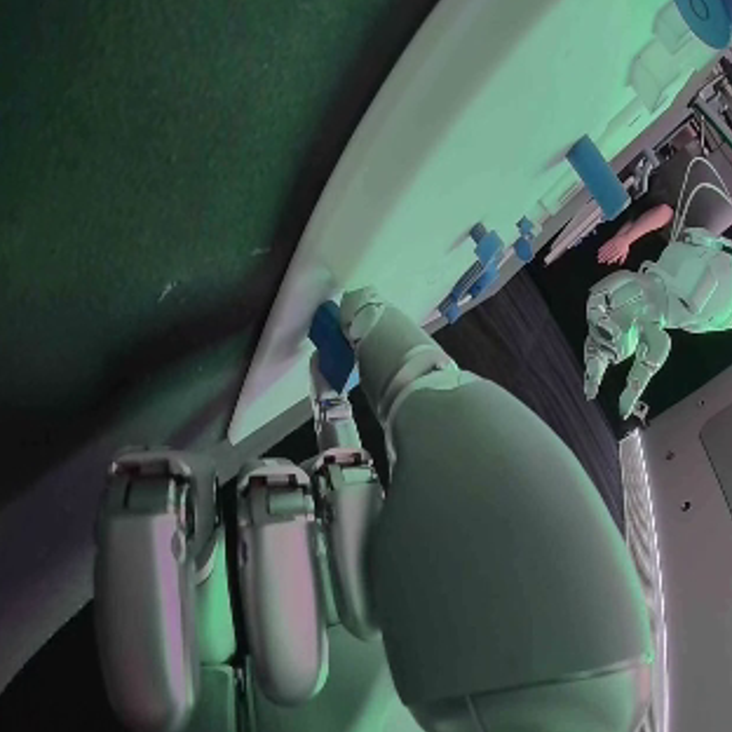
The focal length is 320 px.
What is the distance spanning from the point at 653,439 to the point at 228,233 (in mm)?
3403

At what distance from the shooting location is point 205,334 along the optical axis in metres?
0.100

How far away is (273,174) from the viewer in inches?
2.92

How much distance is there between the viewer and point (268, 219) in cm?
8.5

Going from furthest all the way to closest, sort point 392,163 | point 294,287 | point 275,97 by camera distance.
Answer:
1. point 294,287
2. point 392,163
3. point 275,97

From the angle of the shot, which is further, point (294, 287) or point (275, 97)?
point (294, 287)

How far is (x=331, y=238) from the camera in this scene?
9.7 cm

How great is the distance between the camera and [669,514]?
1.403 m

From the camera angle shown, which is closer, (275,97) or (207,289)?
(275,97)

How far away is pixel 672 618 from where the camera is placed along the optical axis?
2.959 feet

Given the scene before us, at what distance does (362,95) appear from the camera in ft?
0.235

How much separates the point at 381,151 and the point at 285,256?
1.68 inches

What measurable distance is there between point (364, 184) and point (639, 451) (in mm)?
3287

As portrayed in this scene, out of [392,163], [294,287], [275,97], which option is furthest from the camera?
[294,287]

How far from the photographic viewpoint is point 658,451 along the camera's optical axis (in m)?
1.955

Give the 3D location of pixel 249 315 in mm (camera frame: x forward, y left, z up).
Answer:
(113, 43, 15)

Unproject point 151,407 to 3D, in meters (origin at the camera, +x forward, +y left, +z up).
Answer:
(0.101, 0.078, -0.009)

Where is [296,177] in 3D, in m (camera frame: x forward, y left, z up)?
(0.080, 0.019, 0.041)

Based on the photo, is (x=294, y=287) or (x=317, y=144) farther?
(x=294, y=287)

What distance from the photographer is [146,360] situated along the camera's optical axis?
8.4 centimetres

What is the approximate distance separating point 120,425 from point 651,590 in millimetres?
2228

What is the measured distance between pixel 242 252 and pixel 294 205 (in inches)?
0.71

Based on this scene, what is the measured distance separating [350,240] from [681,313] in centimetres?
44.1
